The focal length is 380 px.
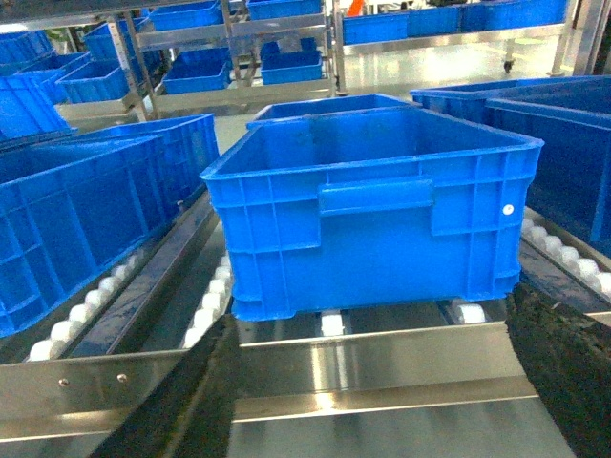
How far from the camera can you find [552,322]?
8.3cm

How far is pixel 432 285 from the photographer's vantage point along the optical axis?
409mm

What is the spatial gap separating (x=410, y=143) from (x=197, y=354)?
0.765 m

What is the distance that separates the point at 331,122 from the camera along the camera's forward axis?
2.517 feet

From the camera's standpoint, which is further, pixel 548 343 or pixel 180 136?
pixel 180 136

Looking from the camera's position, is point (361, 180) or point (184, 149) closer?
point (361, 180)

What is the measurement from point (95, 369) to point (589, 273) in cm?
54.9

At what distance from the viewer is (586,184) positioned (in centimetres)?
49.9

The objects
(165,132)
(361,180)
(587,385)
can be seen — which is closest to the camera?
(587,385)

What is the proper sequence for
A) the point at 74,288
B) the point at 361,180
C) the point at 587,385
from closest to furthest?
the point at 587,385 → the point at 361,180 → the point at 74,288

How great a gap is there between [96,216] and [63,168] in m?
0.082

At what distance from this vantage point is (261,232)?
1.230ft

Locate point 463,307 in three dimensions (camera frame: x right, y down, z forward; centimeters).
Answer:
(16.2, 7.7, 41.2)

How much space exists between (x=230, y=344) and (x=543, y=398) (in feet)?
0.263

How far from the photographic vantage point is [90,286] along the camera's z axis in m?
0.584

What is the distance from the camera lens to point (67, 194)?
1.605ft

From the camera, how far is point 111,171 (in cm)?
57.4

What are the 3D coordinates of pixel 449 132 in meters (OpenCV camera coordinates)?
(0.208, -0.161, 0.584)

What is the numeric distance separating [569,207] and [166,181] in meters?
0.704

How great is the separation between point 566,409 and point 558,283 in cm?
41.2

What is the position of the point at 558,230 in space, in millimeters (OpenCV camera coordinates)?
(375, -10, 583)

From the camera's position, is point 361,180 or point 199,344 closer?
point 199,344

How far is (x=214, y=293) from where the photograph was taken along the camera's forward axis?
0.501 m
